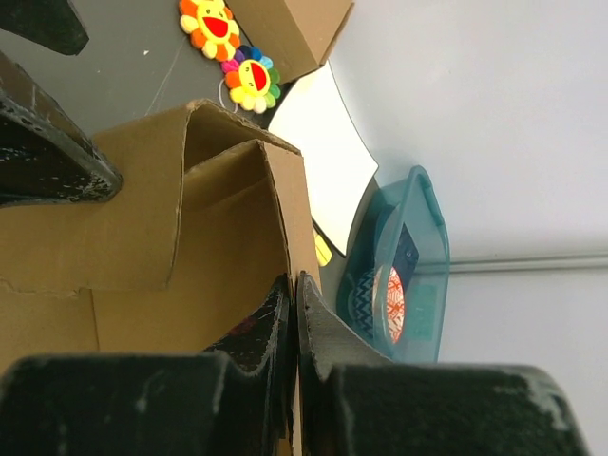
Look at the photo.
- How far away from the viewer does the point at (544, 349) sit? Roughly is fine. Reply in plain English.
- Maybe 61 cm.
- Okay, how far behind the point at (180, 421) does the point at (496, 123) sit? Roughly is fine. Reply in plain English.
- Estimated 56 cm.
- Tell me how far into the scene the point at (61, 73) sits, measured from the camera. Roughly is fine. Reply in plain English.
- The point at (61, 73) sits about 26 cm away.
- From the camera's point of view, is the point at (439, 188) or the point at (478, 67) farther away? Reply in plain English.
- the point at (439, 188)
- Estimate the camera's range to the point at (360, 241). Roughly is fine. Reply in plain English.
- Roughly 60 cm from the viewpoint.
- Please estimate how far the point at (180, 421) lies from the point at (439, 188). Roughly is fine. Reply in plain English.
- 74 cm or so.
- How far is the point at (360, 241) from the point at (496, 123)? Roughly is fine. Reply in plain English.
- That's roughly 29 cm.
